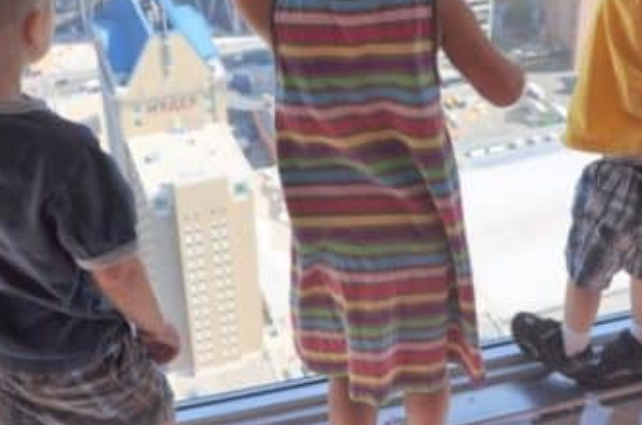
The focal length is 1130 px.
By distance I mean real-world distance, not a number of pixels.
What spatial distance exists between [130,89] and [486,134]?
0.68 metres

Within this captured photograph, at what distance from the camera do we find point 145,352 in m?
1.53

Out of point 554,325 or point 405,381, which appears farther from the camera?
point 554,325

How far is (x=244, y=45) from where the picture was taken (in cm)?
195

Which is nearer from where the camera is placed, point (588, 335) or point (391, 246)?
point (391, 246)

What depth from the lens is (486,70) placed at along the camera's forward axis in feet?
4.69

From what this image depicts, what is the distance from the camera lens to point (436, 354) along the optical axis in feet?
5.24

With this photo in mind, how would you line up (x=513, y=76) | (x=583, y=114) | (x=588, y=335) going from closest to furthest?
(x=513, y=76), (x=583, y=114), (x=588, y=335)

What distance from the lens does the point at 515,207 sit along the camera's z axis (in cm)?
229

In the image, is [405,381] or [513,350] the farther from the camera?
[513,350]

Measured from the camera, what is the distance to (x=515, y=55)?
214cm

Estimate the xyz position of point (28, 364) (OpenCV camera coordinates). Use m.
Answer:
(-0.37, 0.19, 1.44)

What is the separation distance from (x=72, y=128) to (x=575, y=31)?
1.15 meters

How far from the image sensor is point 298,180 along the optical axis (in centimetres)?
150

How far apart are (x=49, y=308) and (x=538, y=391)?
1.16m

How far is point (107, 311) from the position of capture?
1439mm

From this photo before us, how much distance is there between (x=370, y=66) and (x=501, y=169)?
894 mm

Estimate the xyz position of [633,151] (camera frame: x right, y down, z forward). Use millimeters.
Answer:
(510, -100, 1850)

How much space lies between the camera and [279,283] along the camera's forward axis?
84.7 inches

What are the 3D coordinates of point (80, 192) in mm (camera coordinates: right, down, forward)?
(-272, -23, 1278)

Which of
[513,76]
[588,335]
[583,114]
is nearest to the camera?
[513,76]

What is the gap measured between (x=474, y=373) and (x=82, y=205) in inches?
25.2

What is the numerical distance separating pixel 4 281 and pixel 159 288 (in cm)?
73
